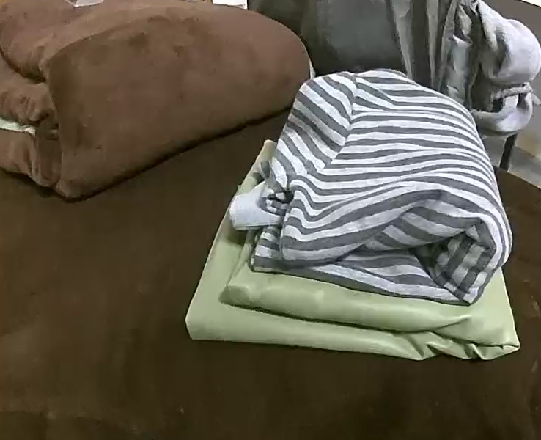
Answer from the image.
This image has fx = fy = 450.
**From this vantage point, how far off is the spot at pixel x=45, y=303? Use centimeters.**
Around 44.6 centimetres.

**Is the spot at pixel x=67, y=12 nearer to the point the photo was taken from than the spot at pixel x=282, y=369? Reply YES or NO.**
NO.

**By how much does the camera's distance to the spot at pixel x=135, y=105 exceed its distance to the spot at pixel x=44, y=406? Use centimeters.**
Around 21.9 centimetres.

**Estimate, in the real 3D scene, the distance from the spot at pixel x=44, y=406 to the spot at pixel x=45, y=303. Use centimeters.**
Around 12.9 centimetres.

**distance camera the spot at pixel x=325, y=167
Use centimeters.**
Around 42.4 centimetres.

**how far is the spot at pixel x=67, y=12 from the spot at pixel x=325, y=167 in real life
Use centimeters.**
Around 65.1 centimetres.

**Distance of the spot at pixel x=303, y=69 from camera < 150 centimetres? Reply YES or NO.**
YES.

